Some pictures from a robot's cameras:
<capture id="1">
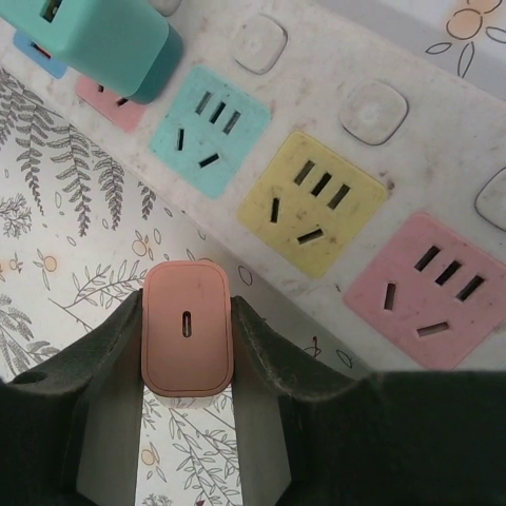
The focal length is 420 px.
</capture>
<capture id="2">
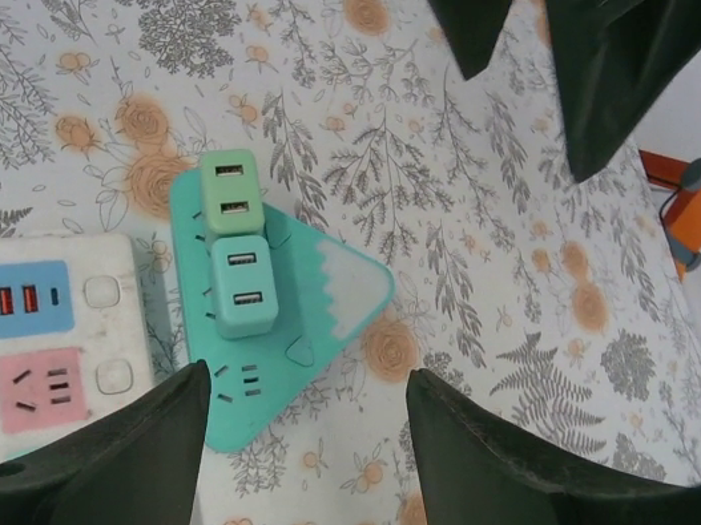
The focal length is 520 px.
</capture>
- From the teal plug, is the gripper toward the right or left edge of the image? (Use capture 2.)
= right
